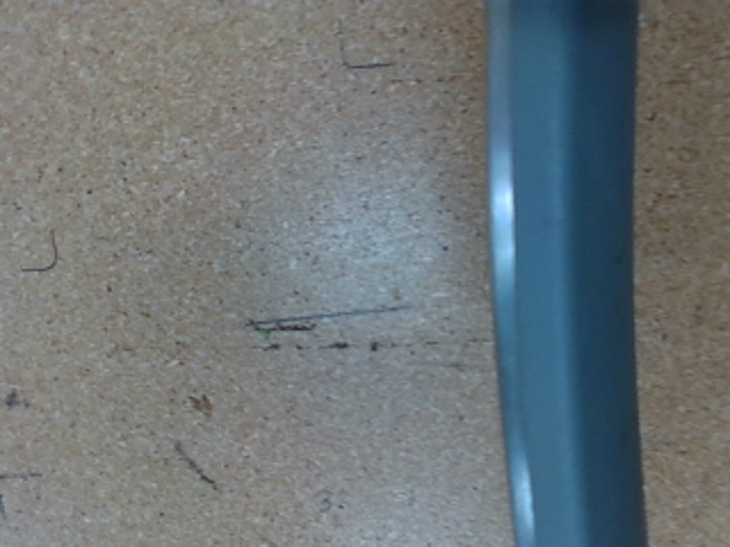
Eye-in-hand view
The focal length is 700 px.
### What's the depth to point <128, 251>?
Roughly 252 mm.

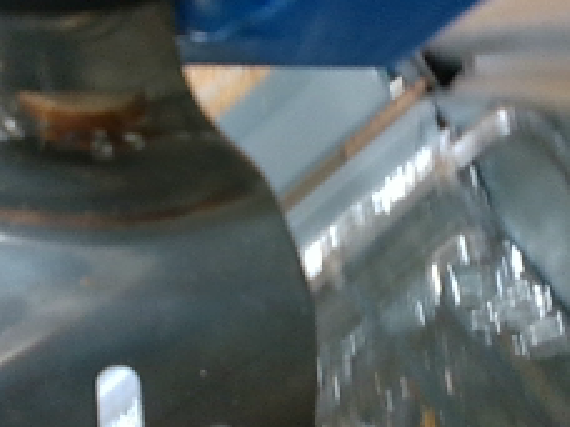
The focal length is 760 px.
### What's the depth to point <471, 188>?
Roughly 159 mm.

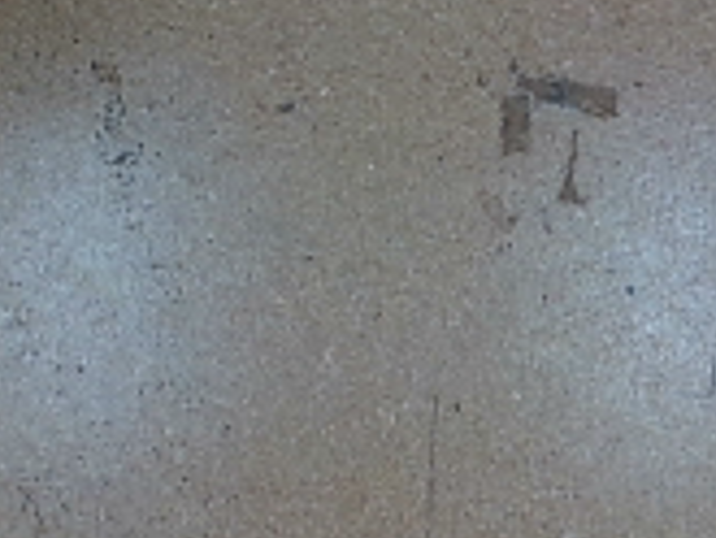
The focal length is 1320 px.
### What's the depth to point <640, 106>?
Roughly 509 mm.

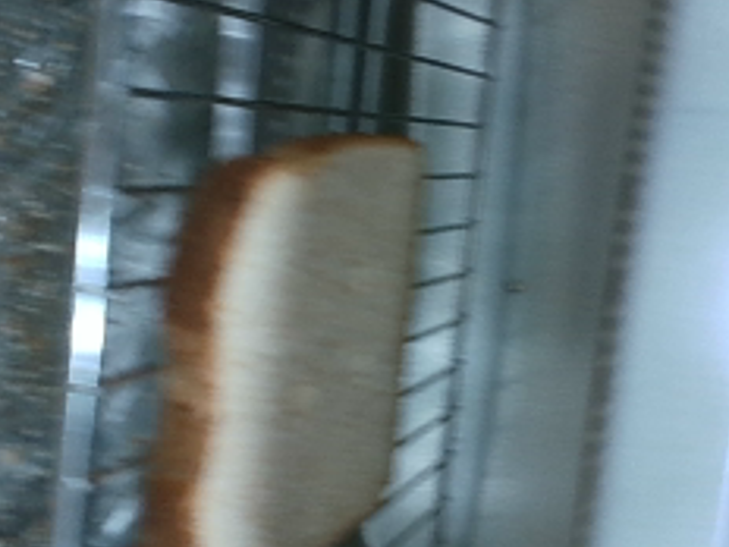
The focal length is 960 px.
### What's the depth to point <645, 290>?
Roughly 153 mm.

